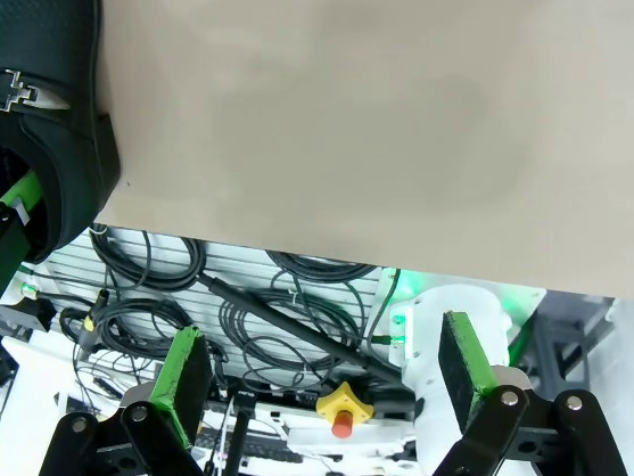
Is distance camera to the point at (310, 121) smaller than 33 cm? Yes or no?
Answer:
Yes
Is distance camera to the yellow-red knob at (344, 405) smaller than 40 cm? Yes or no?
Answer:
No
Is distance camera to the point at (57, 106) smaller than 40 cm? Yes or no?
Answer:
Yes
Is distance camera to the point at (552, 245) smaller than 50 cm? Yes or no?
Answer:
Yes
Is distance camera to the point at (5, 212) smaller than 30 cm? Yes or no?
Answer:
Yes
